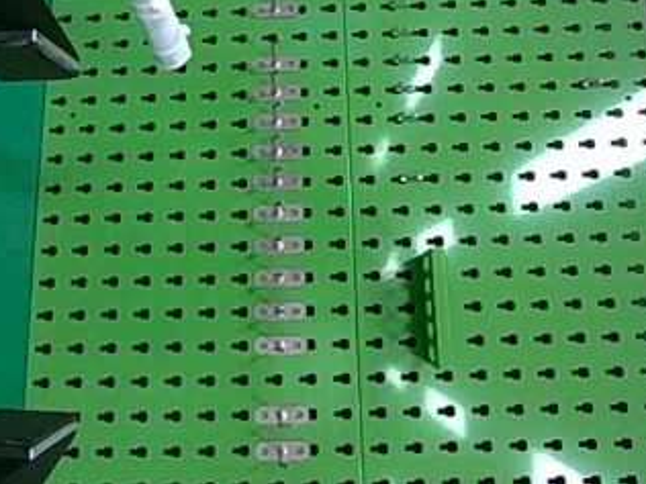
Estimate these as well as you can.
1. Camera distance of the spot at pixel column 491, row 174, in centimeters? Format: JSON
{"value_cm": 71}
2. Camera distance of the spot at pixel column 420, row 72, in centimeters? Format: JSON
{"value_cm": 73}
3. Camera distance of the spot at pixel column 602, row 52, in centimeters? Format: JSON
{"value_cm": 74}
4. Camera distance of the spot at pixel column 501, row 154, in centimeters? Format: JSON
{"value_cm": 71}
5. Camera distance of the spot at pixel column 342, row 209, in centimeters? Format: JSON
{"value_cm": 70}
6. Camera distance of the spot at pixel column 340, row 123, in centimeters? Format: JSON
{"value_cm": 71}
